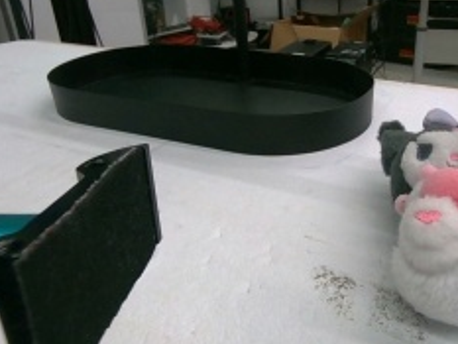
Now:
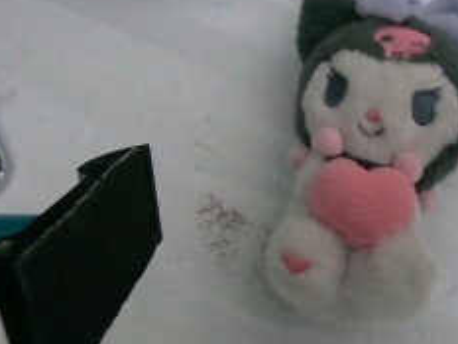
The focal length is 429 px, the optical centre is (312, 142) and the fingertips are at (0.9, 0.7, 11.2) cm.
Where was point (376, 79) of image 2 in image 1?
[452, 137]
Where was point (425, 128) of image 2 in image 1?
out of view
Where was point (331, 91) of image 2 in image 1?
[420, 153]
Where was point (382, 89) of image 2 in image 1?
[457, 141]
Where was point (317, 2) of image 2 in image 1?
[394, 135]
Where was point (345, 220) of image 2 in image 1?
out of view
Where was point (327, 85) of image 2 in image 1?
[417, 151]
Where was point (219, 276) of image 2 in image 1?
[339, 321]
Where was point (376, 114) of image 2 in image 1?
[457, 154]
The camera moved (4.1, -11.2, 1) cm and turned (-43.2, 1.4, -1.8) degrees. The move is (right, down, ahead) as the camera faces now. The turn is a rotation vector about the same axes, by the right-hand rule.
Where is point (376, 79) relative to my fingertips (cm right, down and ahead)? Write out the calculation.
In image 1: (452, 137)
Lens distortion: small
With the camera's turn undone = (452, 137) rotated by (43.2, -1.4, 1.8) degrees = (497, -261)
Parallax in y = -261 - 79 = -340 px
Pixels from centre = -261 - 142 = -403 px
Depth = (focal length × move down - pixels from centre × move ahead) / parallax = (429 × (-11.2) - (-403) × 1) / (-340) = (-4804.8 - (-403)) / (-340) = -4401.8 / (-340) = 12.9 cm
Right of the camera = (x - centre x) × depth / focal length = (376 - 312) × 12.9 / 429 = 1.9 cm
Down from the camera = (y - centre y) × depth / focal length = (79 - 142) × 12.9 / 429 = -1.9 cm
From the fingertips = (right, down, depth) - fingertips = (1.9, -1.9, 12.9) - (0.9, 0.7, 11.2) = (1.0, -2.6, 1.7) cm
Between the fingers? no
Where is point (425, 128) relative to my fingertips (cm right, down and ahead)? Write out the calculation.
In image 1: out of view, so can't triangulate
Depth ≈ 12.8 cm
Right of the camera = (x - centre x) × depth / focal length = (425 - 312) × 12.8 / 429 = 3.4 cm
Down from the camera = (y - centre y) × depth / focal length = (128 - 142) × 12.8 / 429 = -0.4 cm
From the fingertips = (right, down, depth) - fingertips = (3.4, -0.4, 12.8) - (0.9, 0.7, 11.2) = (2.5, -1.1, 1.6) cm
Between the fingers? no
